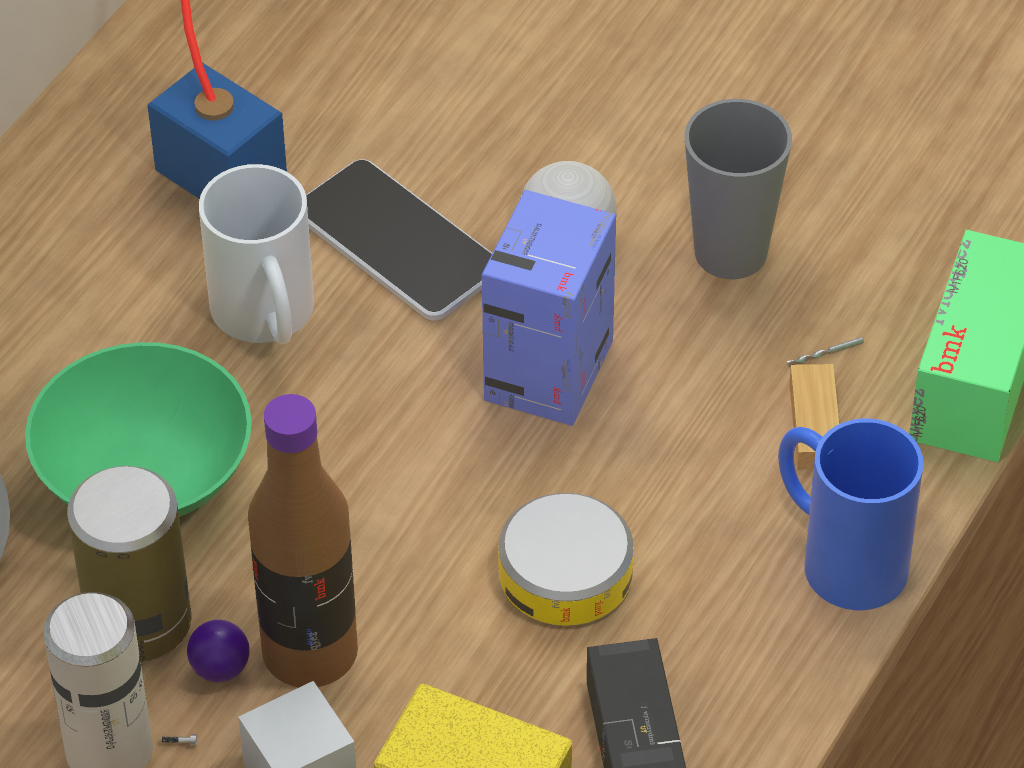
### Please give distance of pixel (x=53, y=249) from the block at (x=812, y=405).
0.5 m.

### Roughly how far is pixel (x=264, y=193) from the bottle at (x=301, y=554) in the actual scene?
0.4 m.

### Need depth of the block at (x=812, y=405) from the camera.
2.3 m.

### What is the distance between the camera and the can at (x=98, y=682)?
2.0 m.

